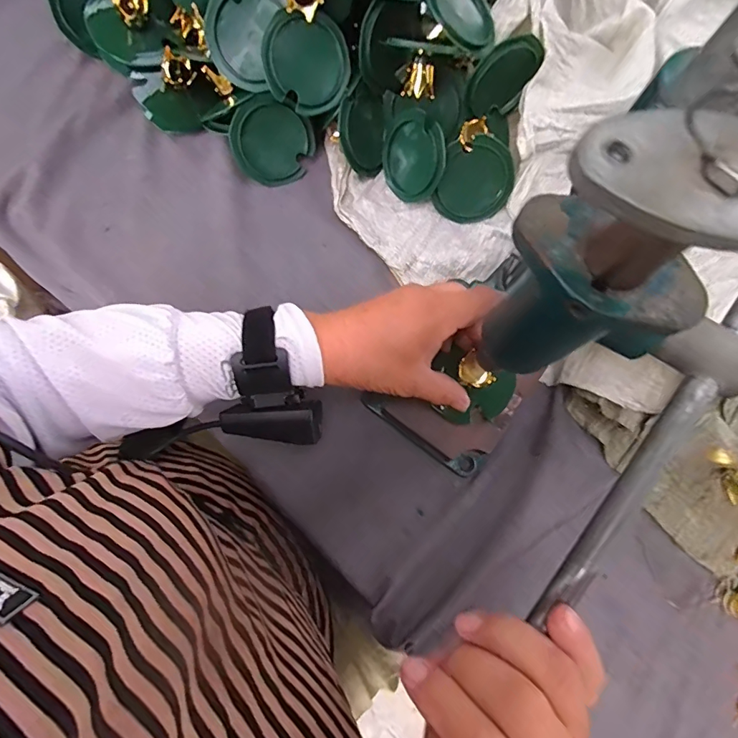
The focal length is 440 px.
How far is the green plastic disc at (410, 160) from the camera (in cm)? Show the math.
Edge pixels: (414, 107), (414, 203)
Real span ~ 8.9 cm
Apparent span = 203 - 107 = 96 px
Depth = focal length * real span / apparent span = 440 * 8.9 / 96 = 40.8 cm
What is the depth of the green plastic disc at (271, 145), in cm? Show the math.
Edge pixels: (269, 93), (269, 186)
Real span ~ 8.7 cm
Apparent span = 186 - 93 = 93 px
Depth = focal length * real span / apparent span = 440 * 8.7 / 93 = 41.2 cm
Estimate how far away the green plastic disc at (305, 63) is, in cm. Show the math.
Edge pixels: (317, 11), (317, 115)
Real span ~ 8.7 cm
Apparent span = 115 - 11 = 104 px
Depth = focal length * real span / apparent span = 440 * 8.7 / 104 = 36.8 cm
